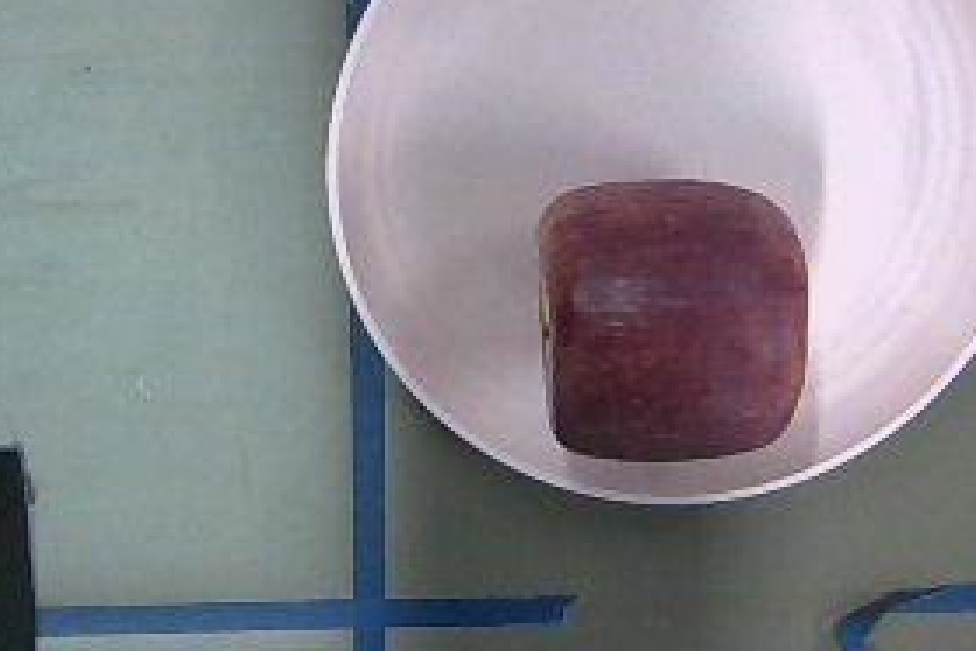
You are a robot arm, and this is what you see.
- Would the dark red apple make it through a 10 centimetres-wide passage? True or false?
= true
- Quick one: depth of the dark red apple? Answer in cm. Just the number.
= 40.2
